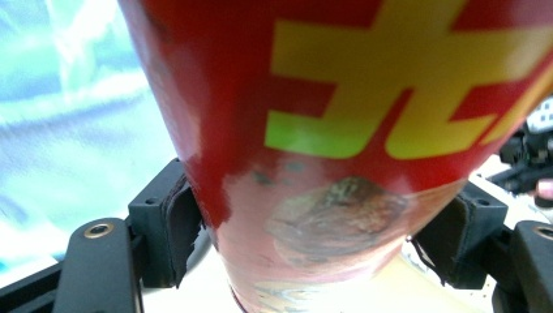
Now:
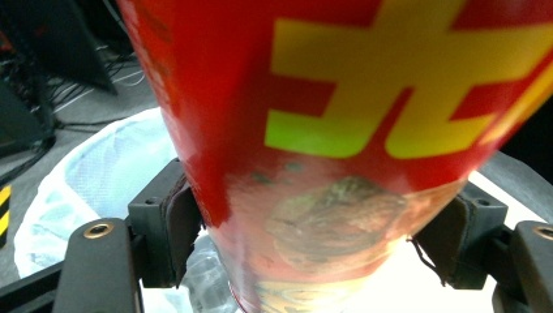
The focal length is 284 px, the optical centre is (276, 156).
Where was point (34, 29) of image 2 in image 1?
out of view
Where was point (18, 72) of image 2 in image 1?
out of view
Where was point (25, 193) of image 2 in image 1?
out of view
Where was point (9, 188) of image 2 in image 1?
out of view
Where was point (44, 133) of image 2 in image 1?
out of view
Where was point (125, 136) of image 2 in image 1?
out of view
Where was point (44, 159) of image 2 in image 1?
out of view
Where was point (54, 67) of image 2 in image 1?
out of view
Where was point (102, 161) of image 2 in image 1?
out of view
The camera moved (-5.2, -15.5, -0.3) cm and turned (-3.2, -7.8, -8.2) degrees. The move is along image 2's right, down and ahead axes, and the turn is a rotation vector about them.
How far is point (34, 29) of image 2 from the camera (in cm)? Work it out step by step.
In image 1: out of view, so can't triangulate
Depth: about 143.8 cm
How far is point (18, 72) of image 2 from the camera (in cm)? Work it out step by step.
In image 1: out of view, so can't triangulate
Depth: about 152.1 cm
